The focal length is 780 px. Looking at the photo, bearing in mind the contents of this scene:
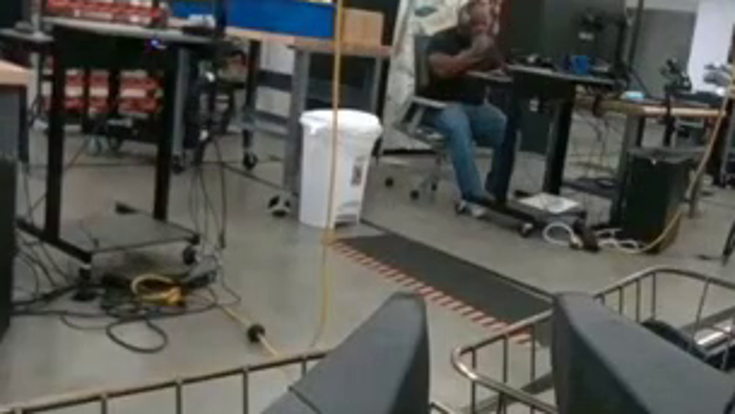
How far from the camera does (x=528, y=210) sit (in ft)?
14.937

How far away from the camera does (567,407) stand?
0.095m

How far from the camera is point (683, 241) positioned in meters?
4.587

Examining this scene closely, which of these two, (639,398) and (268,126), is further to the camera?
(268,126)

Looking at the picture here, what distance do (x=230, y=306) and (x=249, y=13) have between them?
1.434m

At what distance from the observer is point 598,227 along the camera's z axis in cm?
454.4

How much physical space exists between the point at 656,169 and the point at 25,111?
3287 mm

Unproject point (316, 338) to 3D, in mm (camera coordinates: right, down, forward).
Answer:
(-177, 476, 2875)

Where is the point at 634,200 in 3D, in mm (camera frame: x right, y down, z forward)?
(1568, -36, 4463)

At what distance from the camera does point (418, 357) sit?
0.087 m

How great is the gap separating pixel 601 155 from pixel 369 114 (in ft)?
6.375

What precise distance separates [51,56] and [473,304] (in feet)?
6.437

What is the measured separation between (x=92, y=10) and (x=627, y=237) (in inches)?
122.54

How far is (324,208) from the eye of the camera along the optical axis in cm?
424.7

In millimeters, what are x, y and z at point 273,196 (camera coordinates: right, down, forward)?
(-553, -68, 4759)

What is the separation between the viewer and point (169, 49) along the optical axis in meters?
3.176

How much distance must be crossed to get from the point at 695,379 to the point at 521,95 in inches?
180.39

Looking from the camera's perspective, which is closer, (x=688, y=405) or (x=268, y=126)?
(x=688, y=405)

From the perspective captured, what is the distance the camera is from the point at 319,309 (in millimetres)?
3140

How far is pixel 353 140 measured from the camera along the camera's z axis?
4226 millimetres

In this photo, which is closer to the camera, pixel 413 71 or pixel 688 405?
pixel 688 405
